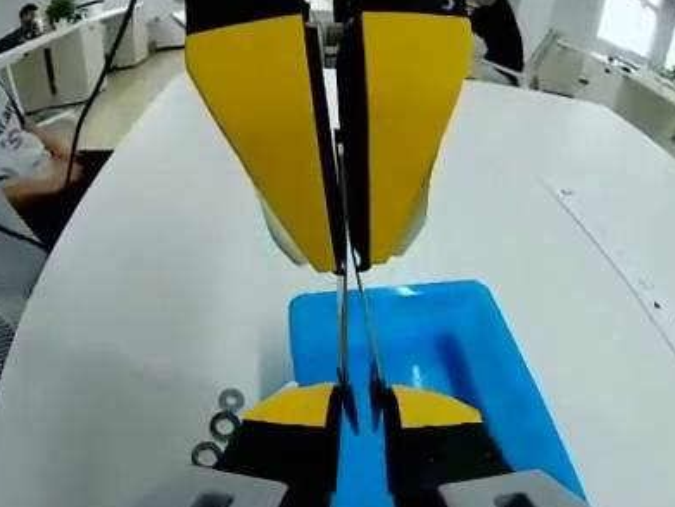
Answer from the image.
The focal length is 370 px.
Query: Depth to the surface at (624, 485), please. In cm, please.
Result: 15.0 cm from the camera.
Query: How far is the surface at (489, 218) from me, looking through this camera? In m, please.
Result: It's about 0.359 m away.
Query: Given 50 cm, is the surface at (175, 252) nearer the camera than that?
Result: Yes
